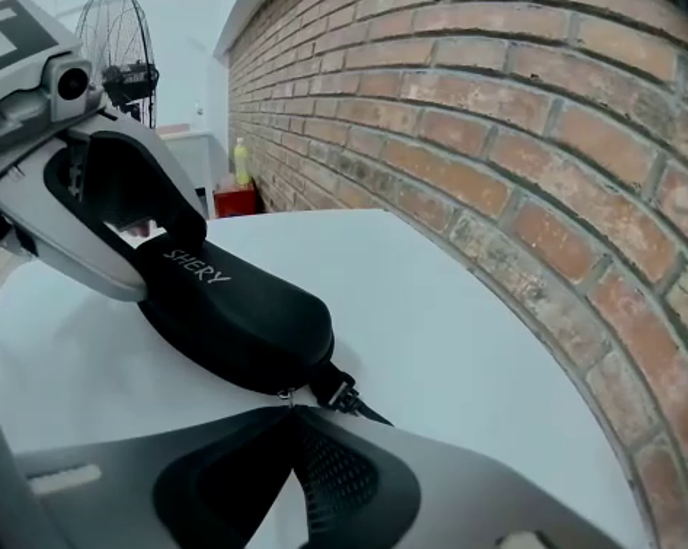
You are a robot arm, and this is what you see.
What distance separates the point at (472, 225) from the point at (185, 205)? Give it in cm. approximately 32.4 centimetres
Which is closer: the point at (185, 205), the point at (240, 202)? the point at (185, 205)
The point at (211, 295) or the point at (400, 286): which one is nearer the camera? the point at (211, 295)
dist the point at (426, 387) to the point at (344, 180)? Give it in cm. approximately 47.0 centimetres
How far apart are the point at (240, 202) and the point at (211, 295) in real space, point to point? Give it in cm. approximately 108.3 centimetres
